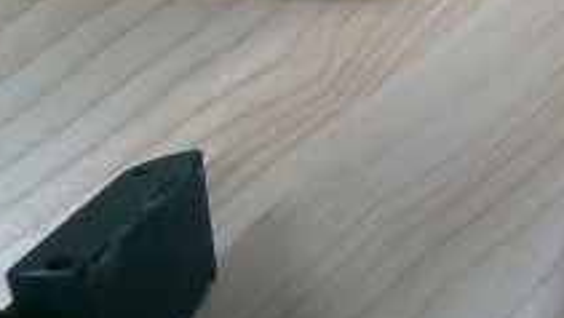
**Question:** how much behind pixel (330, 260) is pixel (346, 6)
A. 1.1 inches
B. 0.5 inches
**Answer:** A

**Question:** I need to know if pixel (445, 105) is closer than 10 inches to the camera.
A. Yes
B. No
**Answer:** A

**Question:** Does the camera see pixel (466, 94) at a greater distance than pixel (153, 225)?
A. Yes
B. No
**Answer:** A

**Question:** What's the distance to pixel (455, 199) from the camera position?
A. 4.2 inches
B. 12.8 inches
C. 7.3 inches
**Answer:** A

**Question:** What is the distance between the camera and pixel (215, 276)?
A. 18.0 inches
B. 4.2 inches
C. 8.6 inches
D. 2.0 inches
**Answer:** B

**Question:** What is the Euclidean distance between pixel (330, 260) and pixel (445, 105)?
A. 1.6 inches
B. 0.8 inches
C. 5.9 inches
D. 3.0 inches
**Answer:** A

**Question:** What distance is there between pixel (466, 94) and pixel (455, 199)?
A. 0.5 inches
B. 0.9 inches
C. 3.1 inches
D. 1.7 inches
**Answer:** B

